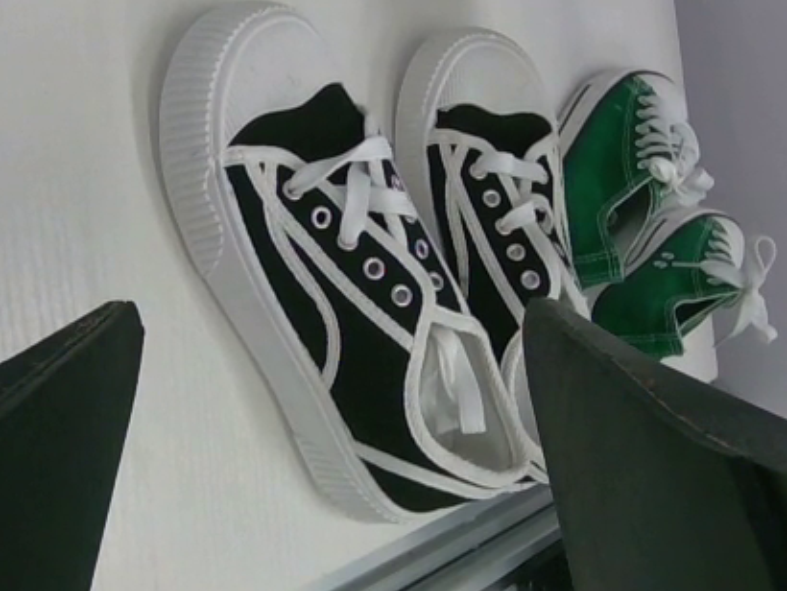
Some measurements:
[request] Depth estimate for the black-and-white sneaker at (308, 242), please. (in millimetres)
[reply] 298
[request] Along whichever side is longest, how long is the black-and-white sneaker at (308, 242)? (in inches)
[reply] 9.0
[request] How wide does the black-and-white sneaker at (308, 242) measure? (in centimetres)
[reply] 9.0
